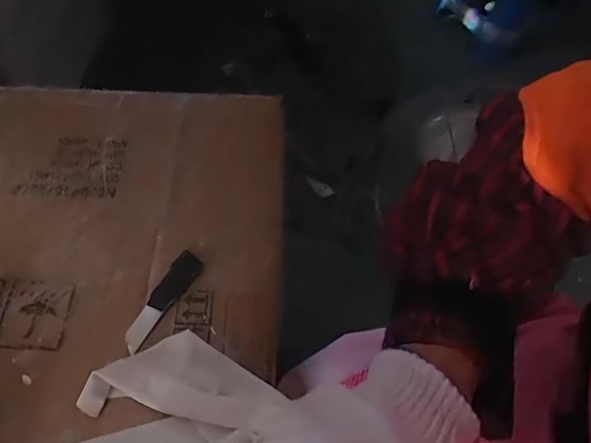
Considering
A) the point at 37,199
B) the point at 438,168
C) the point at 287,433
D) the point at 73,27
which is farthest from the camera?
the point at 73,27

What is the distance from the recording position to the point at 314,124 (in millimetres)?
1538

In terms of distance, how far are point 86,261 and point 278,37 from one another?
1.099m

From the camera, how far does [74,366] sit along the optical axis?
0.396m

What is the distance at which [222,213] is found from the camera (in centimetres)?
45.6

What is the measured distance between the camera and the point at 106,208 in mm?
472

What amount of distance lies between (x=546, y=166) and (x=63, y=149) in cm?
46.0

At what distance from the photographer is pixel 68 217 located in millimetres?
464

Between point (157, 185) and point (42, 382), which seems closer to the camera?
point (42, 382)

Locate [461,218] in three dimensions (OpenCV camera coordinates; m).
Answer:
(0.100, -0.002, 0.293)

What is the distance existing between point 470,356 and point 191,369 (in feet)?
0.720

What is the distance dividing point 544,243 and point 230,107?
379 mm

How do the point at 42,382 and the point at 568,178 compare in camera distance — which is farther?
the point at 42,382

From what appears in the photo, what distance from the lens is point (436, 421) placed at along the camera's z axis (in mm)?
237

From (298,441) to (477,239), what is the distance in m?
0.160

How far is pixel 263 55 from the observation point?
4.877 ft

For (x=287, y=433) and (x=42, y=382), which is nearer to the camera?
(x=287, y=433)

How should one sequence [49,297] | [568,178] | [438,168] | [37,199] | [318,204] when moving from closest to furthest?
[568,178] < [438,168] < [49,297] < [37,199] < [318,204]

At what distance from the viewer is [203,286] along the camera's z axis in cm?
44.0

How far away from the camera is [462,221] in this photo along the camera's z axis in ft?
0.960

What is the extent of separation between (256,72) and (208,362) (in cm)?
135.4

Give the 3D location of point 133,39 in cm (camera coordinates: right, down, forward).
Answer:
(-60.5, -68.0, 168.7)

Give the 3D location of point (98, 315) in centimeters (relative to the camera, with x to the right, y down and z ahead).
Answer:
(-18.0, 8.6, 41.7)
